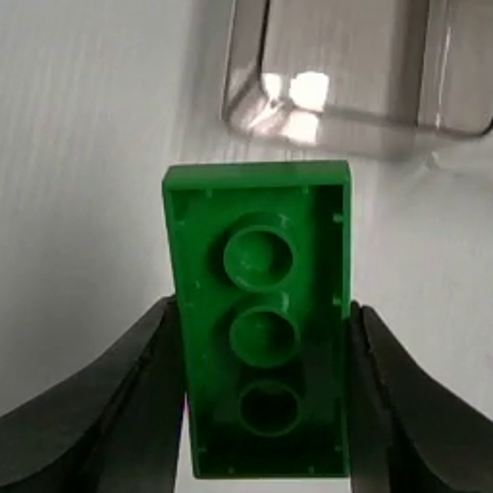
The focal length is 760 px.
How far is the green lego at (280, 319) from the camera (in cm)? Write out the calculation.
Actual size ~ 3.0 cm
Opposite edges: (181, 319), (345, 319)
Size in pixels = 345 - 181 = 164 px
Distance from the camera = focal length * actual size / size in pixels = 760 * 3.0 / 164 = 13.9 cm
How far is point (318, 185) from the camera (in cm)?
13.0
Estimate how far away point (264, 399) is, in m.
0.145
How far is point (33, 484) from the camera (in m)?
0.064
